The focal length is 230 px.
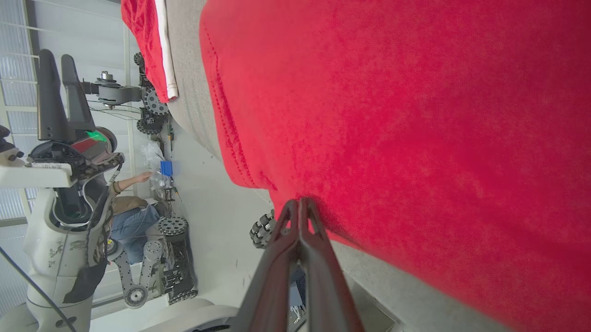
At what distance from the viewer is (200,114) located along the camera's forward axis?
277 millimetres

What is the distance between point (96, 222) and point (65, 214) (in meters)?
0.03

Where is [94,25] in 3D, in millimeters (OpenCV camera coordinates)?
(-1609, -1121, 1748)

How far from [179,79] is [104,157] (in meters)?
0.15

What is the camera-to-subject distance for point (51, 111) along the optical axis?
19.9cm

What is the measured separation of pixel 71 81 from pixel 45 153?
0.239 ft

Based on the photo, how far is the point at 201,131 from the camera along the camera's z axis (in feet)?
0.94

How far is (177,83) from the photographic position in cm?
34.0

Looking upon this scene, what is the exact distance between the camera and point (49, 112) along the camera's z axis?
0.20 meters

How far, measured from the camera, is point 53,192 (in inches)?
8.84

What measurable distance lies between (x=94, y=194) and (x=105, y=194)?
0.55 inches

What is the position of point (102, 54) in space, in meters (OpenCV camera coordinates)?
(-1.603, -0.913, 1.831)

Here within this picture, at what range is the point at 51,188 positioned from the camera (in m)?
0.22

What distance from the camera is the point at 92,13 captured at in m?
1.72

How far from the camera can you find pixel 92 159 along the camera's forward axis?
0.753 ft

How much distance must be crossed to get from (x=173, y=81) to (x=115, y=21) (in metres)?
2.23

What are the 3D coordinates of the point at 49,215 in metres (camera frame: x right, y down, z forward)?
(-0.260, 0.054, 0.229)

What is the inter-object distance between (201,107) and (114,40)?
2.32 m
